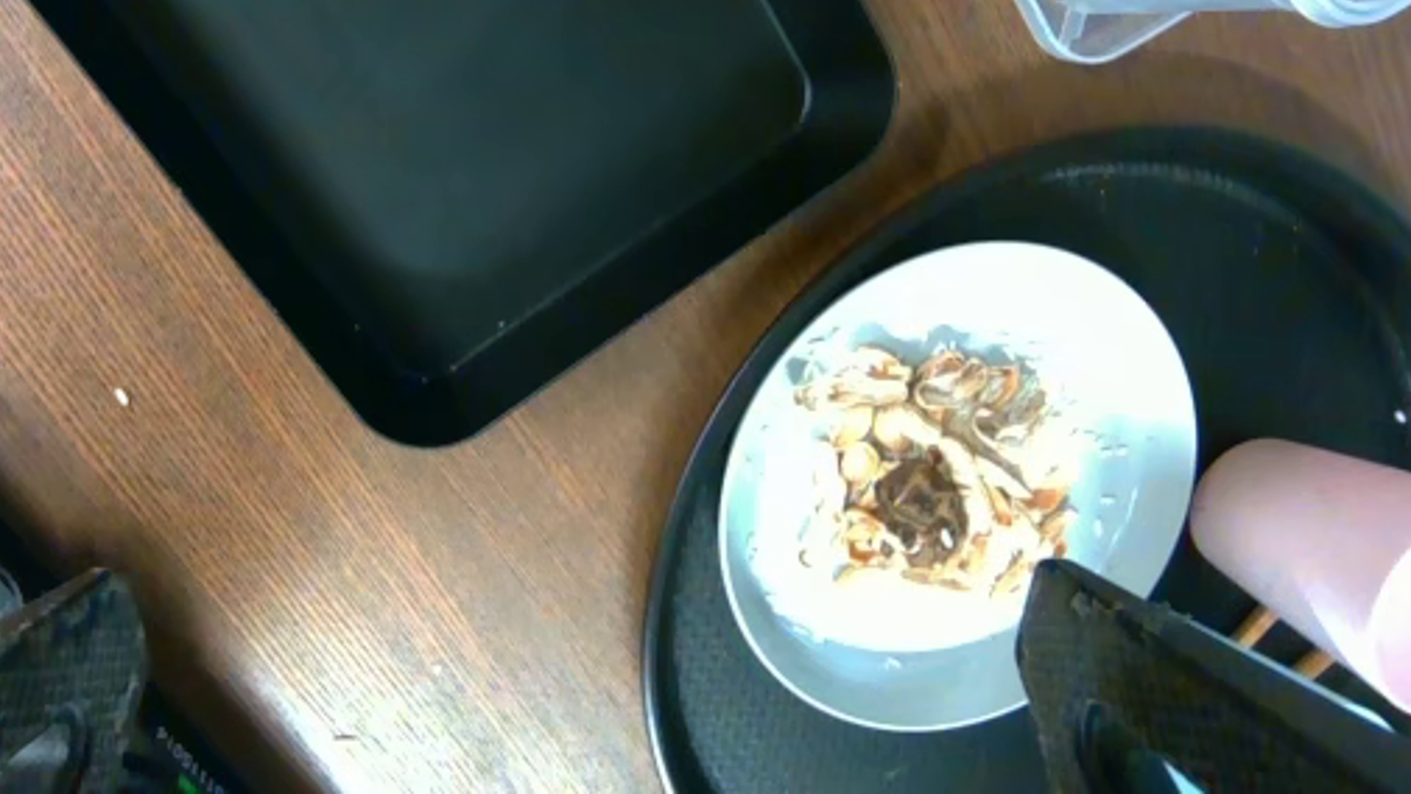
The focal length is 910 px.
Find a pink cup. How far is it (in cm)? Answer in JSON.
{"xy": [1342, 538], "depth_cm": 30.3}
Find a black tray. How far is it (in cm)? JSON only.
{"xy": [1303, 294], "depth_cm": 35.7}
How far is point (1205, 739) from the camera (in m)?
0.068
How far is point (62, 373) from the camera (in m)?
0.282
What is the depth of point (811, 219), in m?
0.318
